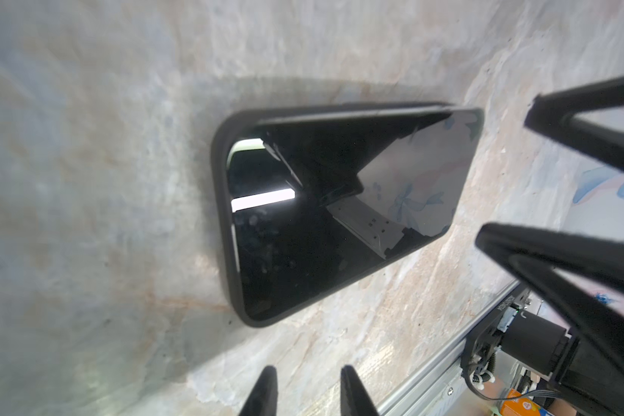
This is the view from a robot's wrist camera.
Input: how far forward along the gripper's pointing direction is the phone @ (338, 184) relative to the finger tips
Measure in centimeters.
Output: 3.3 cm.
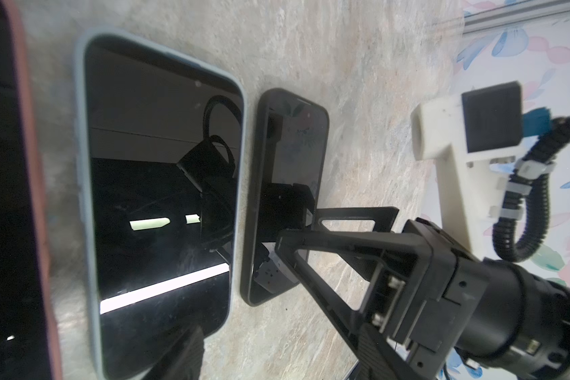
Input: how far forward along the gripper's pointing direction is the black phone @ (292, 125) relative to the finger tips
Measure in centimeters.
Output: 11.0 cm.
